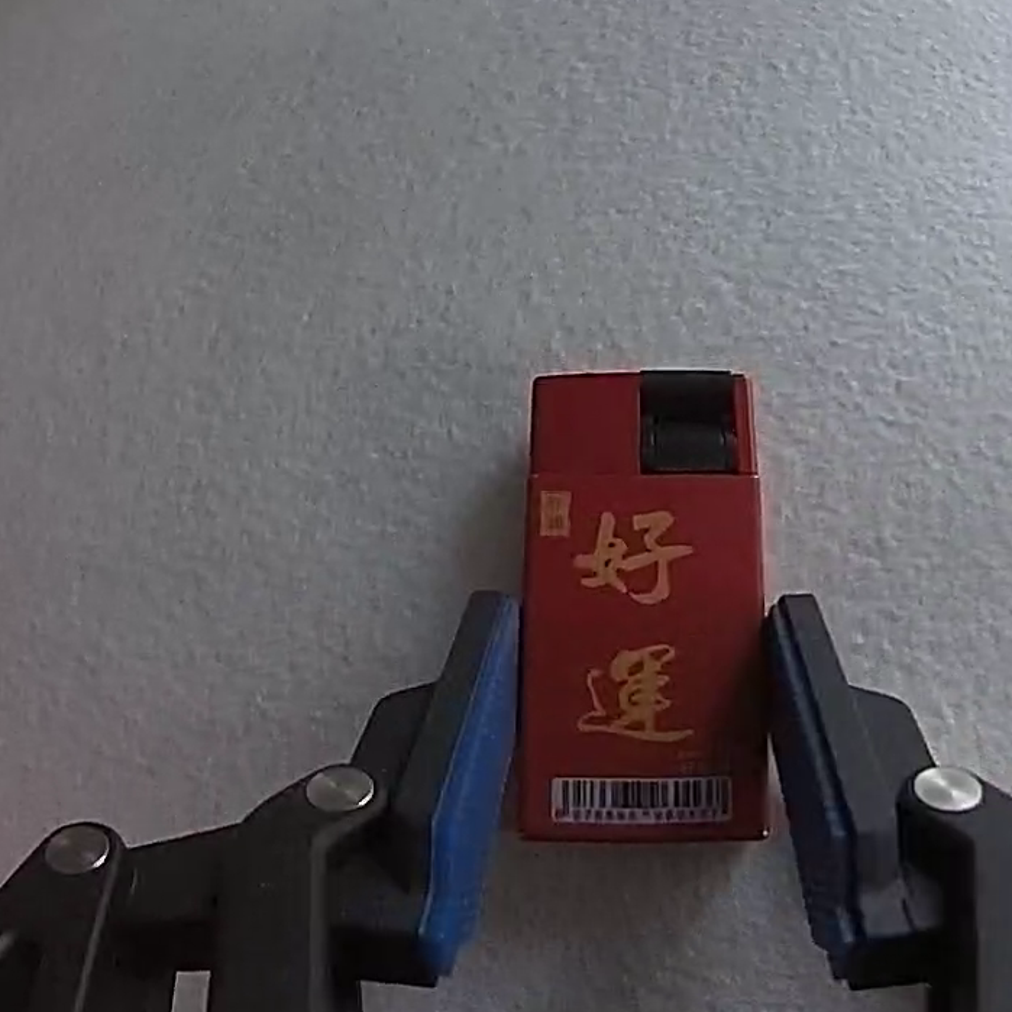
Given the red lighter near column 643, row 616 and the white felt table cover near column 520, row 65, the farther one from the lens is the white felt table cover.
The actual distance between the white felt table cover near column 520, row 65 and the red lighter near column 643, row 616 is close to 5 in.
